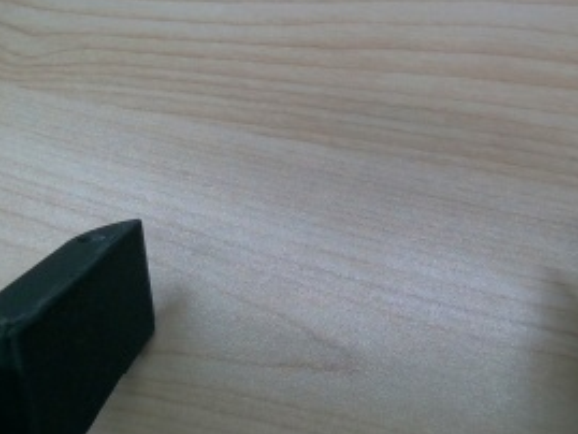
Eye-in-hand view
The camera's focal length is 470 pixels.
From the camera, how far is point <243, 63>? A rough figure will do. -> 0.13 meters
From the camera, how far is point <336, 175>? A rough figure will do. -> 0.12 meters
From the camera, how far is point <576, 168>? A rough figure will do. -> 0.11 meters
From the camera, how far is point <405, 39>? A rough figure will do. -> 0.13 meters
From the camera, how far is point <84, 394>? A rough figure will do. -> 0.07 meters
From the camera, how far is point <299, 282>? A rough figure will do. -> 0.10 meters
